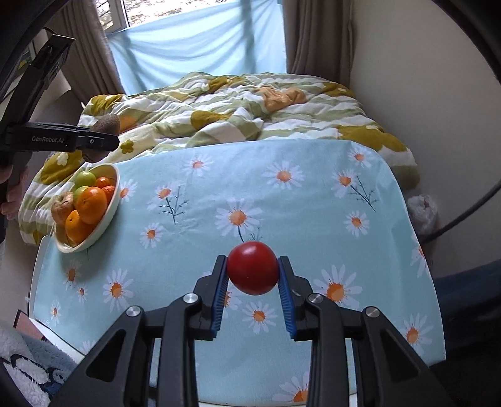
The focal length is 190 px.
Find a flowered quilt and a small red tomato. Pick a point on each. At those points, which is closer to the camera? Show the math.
Flowered quilt: pixel (326, 204), depth ~ 25.8 cm
Small red tomato: pixel (251, 263), depth ~ 10.3 cm
Comparison: 10.3 < 25.8
Closer to the camera: small red tomato
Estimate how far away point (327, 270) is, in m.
0.209
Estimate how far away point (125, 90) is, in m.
1.060
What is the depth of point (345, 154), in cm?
30.9
